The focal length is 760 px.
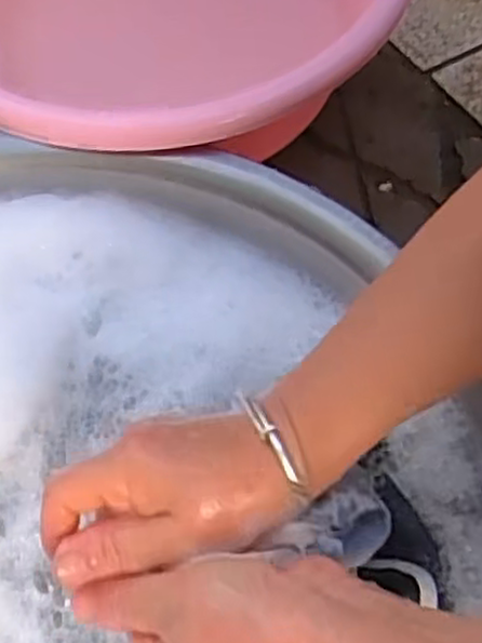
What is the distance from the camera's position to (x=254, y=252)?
19.58 inches

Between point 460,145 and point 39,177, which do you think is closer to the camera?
point 39,177

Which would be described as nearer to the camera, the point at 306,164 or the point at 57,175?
the point at 57,175

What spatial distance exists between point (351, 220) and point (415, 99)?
251mm

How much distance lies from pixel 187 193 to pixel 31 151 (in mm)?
107

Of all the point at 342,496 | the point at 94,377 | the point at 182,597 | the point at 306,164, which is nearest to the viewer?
the point at 182,597

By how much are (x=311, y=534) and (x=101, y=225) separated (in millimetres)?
233

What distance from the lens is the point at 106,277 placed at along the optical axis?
48.3 centimetres

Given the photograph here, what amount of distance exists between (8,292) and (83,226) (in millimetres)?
63

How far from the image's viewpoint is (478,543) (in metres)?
0.413

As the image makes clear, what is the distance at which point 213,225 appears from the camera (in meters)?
0.498

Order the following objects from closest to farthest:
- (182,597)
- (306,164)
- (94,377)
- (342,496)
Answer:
(182,597), (342,496), (94,377), (306,164)

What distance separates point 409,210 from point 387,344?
32.2cm

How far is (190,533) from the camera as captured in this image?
0.331 metres

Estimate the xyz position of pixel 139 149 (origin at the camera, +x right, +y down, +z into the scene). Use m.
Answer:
(-0.065, -0.110, 0.475)

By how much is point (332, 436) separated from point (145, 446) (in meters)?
0.080

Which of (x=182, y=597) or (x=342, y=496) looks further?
(x=342, y=496)

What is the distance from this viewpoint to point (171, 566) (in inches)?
13.14

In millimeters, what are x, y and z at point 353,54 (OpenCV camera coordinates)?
(76, -176, 485)

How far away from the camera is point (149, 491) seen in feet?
1.080

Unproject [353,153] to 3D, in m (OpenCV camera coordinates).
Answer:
(0.096, -0.143, 0.639)

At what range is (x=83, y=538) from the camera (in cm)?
33.2

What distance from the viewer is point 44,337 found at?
1.533 ft
